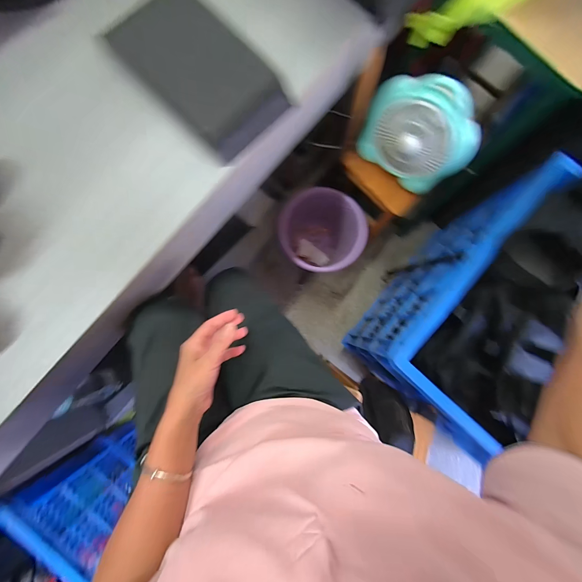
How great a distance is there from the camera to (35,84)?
0.405m

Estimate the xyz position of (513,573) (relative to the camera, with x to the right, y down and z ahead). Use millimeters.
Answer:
(135, 172, 167)

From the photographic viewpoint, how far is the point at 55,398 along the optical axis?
1.454ft

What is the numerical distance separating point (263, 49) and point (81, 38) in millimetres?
268

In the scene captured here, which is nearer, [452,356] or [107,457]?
[452,356]

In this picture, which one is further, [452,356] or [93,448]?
[93,448]

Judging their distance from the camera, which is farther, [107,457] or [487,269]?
[107,457]

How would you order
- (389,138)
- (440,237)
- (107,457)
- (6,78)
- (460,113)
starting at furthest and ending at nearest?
(440,237) → (107,457) → (389,138) → (460,113) → (6,78)

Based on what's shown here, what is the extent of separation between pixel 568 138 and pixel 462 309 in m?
0.449

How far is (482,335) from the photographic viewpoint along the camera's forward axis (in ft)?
1.812

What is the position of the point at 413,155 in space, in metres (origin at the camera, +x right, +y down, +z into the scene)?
(0.293, -0.324, 0.657)

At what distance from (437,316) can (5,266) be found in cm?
75.4

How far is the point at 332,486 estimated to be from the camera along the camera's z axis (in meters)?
0.255

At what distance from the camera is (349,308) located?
3.950 ft

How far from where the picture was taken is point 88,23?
0.410 metres

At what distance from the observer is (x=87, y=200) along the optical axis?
16.16 inches

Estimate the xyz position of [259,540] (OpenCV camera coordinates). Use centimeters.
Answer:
(-2.6, 20.5, 22.6)

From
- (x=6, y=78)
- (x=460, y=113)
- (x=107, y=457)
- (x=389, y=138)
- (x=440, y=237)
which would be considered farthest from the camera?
(x=440, y=237)

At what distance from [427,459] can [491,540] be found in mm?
578

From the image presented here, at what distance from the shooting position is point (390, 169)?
2.369 ft

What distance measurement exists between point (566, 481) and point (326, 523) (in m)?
0.245

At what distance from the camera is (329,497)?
0.244 m

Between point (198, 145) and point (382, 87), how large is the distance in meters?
0.439
